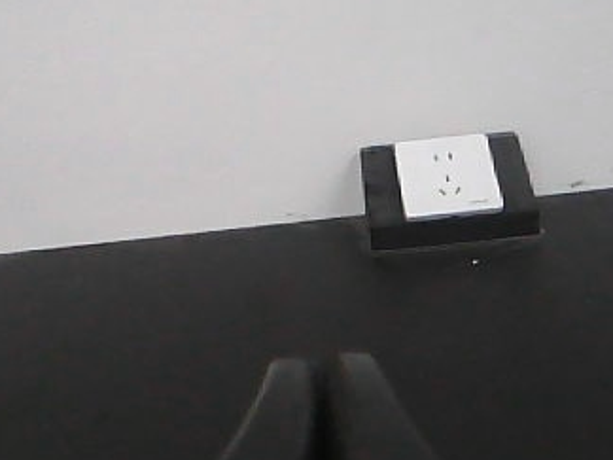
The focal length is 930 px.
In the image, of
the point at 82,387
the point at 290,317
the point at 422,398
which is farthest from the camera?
the point at 290,317

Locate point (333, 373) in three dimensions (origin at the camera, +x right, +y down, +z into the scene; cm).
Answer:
(0.3, 1.7, 11.3)

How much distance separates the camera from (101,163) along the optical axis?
858 mm

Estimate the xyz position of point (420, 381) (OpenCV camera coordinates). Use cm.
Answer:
(7.5, 9.8, 60.8)

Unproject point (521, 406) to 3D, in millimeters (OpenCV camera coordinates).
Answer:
(131, 107, 570)

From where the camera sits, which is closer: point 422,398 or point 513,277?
point 422,398

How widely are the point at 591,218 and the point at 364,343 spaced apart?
273mm

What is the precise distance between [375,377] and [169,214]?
786 millimetres

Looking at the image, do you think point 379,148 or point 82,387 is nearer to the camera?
point 82,387

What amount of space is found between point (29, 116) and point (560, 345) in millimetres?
505

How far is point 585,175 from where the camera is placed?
0.869 m

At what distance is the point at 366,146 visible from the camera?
0.856m

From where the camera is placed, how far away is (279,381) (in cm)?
11.0

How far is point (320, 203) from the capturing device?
87.8cm

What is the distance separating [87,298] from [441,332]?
11.87 inches

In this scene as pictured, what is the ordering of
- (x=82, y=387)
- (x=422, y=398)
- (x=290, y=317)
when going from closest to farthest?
(x=422, y=398)
(x=82, y=387)
(x=290, y=317)

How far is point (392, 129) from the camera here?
2.787 feet

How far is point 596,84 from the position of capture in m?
0.832

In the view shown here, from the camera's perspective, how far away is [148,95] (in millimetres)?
832

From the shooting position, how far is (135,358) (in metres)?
0.676

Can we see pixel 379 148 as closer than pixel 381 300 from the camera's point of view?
No

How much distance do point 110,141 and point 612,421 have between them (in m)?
0.508

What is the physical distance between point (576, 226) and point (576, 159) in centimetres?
9.2
